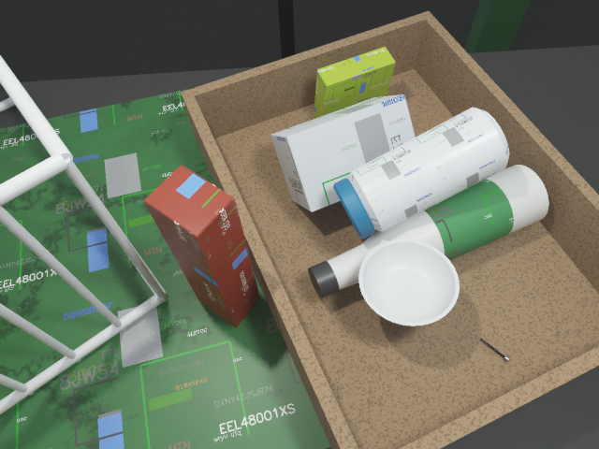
(1) distance from camera to the box located at column 206, row 242? (Unit: inches)
Solution: 12.4 inches
(2) distance from camera to the jar located at column 423, row 171? (Unit: inches)
Solution: 15.7 inches
(3) distance from camera to the spot at column 183, row 155? (Unit: inches)
Solution: 22.0 inches
(4) distance from camera to the spot at column 419, row 349? (Unit: inches)
Solution: 17.2 inches
(5) distance from camera to the spot at column 357, row 181? (Unit: inches)
Solution: 16.1 inches
(6) distance from camera to the spot at column 166, row 363? (Unit: inches)
Solution: 17.3 inches
(7) I'm trying to tell which is farther from the camera, the spot at column 547, row 193 or the spot at column 317, row 111.
Solution: The spot at column 317, row 111
(8) How far back from the lens is the spot at column 234, row 271? (Unit: inches)
Solution: 15.0 inches
